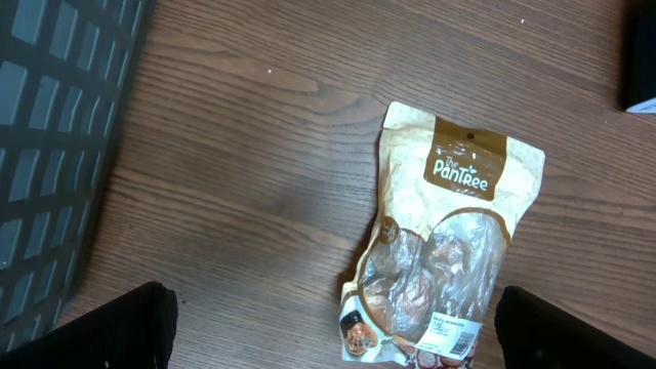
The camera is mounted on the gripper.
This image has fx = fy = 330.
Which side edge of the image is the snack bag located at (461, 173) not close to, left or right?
Left
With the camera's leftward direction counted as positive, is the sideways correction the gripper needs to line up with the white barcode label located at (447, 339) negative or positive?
Negative
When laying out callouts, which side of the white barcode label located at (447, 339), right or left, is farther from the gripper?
Right
